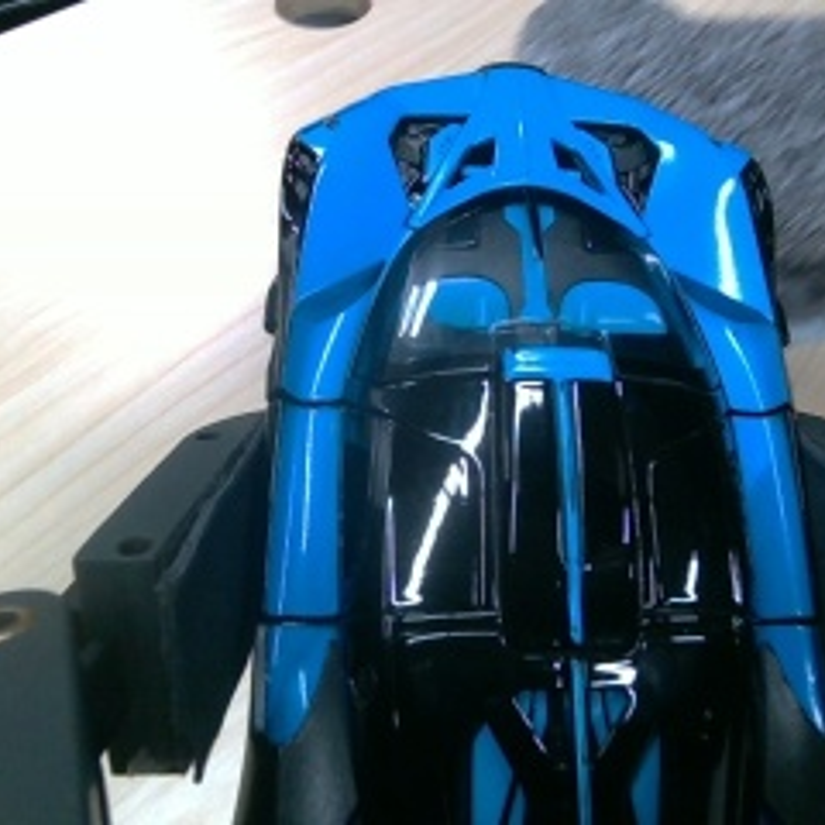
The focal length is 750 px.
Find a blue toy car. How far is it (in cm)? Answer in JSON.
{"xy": [541, 644], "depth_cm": 7.5}
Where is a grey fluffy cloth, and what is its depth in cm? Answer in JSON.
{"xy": [809, 87], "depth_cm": 16.4}
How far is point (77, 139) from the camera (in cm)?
31.4
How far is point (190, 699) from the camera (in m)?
0.070
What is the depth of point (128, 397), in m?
0.243
